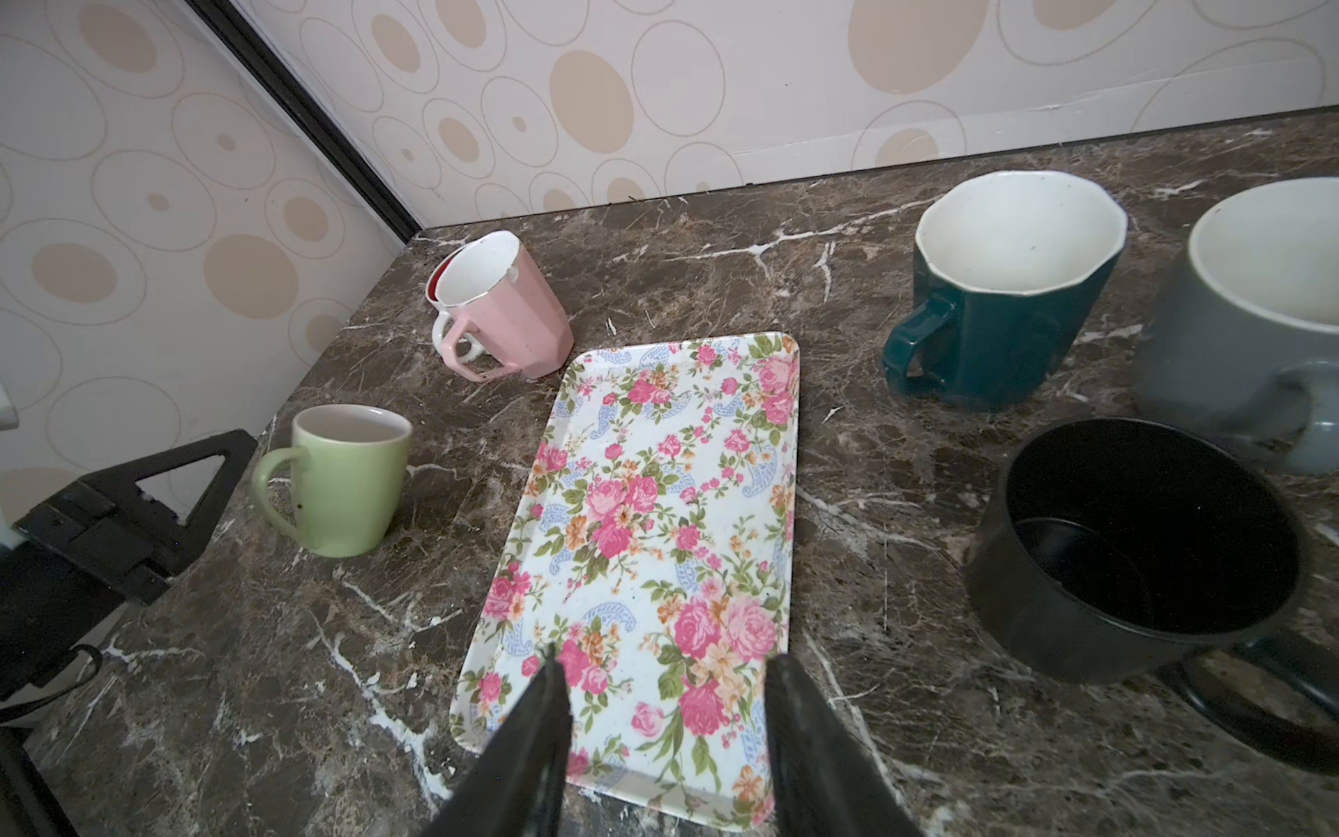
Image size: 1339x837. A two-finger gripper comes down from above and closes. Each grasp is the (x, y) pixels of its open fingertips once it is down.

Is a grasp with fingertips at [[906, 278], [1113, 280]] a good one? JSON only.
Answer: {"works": true}

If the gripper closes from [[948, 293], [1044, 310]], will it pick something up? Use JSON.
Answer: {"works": false, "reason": "too_narrow"}

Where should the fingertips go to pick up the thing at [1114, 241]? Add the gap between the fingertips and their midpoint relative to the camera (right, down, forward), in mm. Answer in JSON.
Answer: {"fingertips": [[901, 289], [1109, 311]], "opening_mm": 90, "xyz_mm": [170, -56, 242]}

